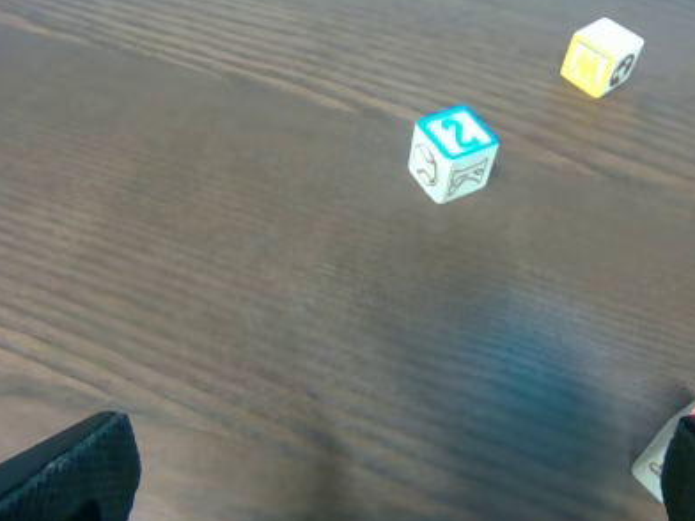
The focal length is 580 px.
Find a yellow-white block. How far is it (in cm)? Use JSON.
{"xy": [601, 59], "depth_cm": 32.6}
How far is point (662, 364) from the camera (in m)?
0.238
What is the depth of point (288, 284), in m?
0.243
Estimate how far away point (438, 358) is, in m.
0.229
